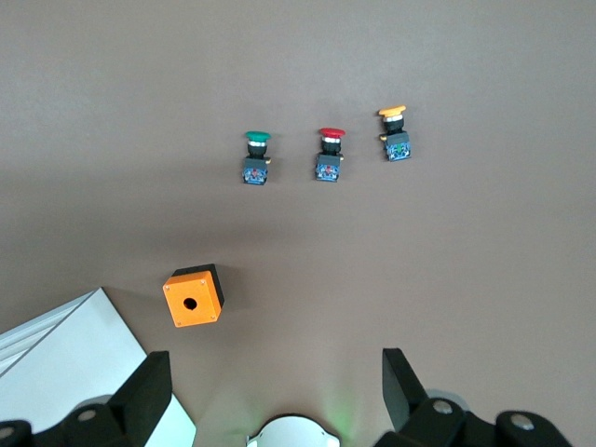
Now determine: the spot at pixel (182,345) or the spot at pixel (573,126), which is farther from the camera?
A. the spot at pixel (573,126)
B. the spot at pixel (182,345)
B

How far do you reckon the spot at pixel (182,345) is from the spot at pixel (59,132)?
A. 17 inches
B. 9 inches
A

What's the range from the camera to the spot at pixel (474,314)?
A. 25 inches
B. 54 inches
A

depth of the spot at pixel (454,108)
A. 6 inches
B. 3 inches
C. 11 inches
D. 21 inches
D

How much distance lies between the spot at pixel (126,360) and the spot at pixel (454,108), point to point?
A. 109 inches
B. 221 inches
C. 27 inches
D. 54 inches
C

